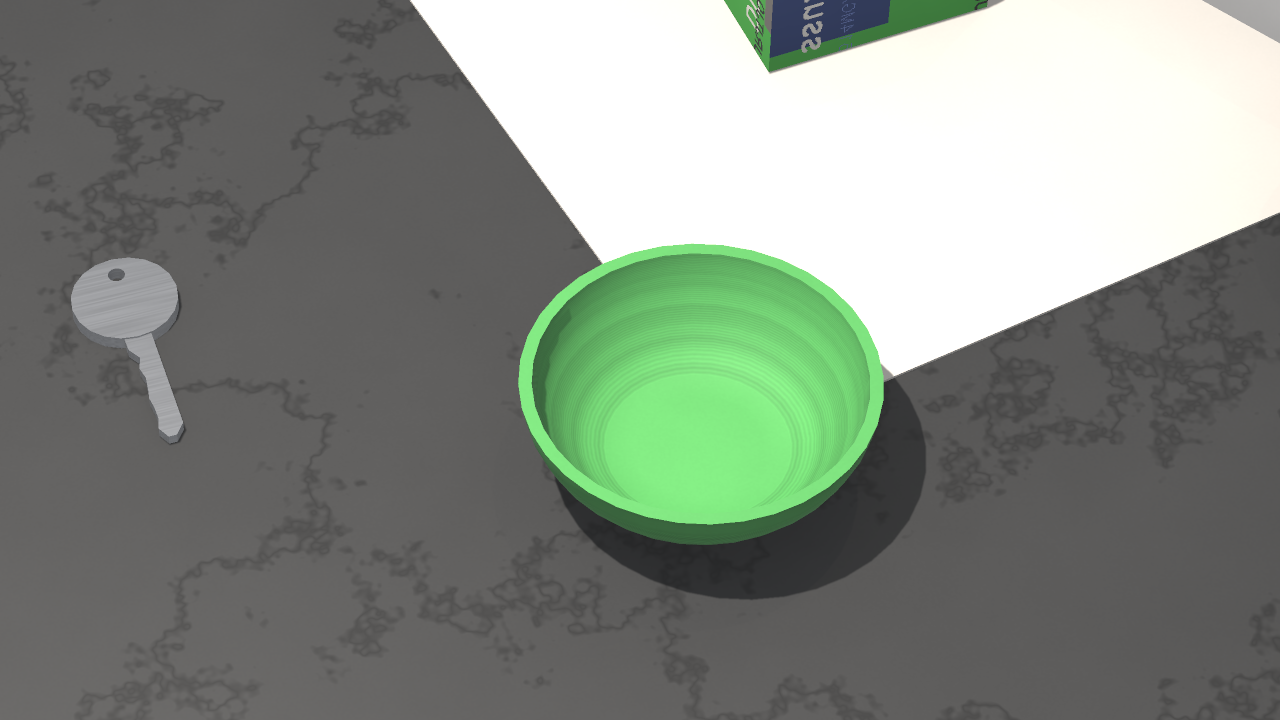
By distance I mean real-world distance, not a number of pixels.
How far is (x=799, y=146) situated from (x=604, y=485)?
0.121 meters

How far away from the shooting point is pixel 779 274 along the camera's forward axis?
37.95 inches

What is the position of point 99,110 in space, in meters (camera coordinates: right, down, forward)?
(-0.133, -0.061, 1.030)

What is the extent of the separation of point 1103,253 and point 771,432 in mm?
101

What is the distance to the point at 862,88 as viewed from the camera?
1.039m

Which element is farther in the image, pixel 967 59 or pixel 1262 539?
pixel 967 59

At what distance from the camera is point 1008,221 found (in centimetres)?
101.1

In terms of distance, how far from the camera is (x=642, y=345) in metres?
0.972

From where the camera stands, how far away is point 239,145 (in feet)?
3.358

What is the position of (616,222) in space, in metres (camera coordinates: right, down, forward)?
(-0.006, -0.033, 1.009)

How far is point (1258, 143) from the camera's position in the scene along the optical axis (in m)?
1.030

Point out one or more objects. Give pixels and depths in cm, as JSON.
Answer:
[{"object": "key", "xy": [133, 324], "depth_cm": 98.1}]

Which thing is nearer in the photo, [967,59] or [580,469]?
[580,469]

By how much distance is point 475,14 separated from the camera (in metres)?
1.053

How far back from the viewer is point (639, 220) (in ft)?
3.311

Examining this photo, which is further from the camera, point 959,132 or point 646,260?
point 959,132

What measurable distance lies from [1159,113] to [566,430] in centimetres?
18.3

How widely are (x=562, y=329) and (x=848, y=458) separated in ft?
0.250
